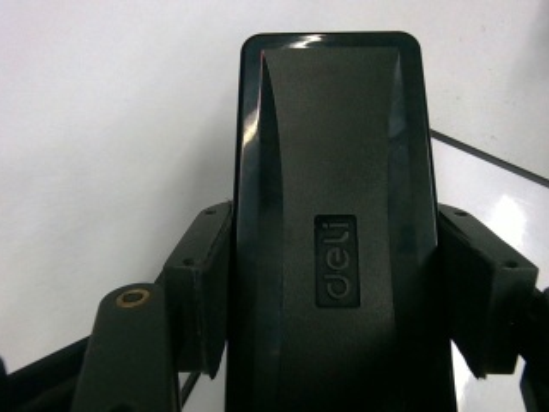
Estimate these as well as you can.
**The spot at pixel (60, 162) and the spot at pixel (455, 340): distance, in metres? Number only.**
0.164

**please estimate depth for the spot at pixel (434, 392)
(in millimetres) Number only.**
70

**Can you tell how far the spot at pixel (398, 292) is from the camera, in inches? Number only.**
2.9

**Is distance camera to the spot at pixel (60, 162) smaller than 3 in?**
Nope

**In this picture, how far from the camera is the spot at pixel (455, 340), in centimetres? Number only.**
7.4

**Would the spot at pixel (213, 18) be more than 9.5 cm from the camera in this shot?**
Yep

